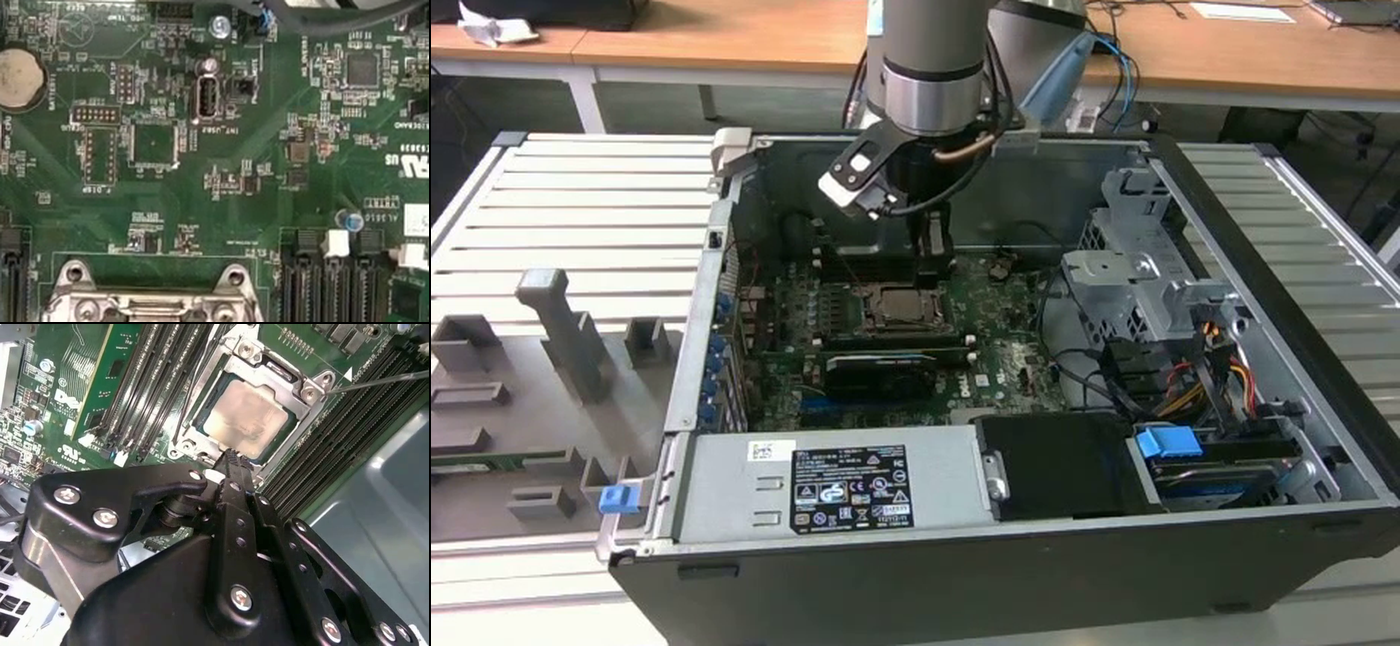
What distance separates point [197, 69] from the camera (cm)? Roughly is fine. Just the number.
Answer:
19
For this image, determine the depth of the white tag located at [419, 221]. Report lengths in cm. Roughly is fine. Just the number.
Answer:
21
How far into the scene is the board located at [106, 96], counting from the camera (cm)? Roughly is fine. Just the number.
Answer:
19
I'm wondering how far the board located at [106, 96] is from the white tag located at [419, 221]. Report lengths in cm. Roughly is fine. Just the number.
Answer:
12
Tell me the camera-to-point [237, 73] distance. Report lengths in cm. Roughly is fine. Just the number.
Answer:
20
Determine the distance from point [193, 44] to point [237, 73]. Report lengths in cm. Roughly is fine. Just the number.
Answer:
2
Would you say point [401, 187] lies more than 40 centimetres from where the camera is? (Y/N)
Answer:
N
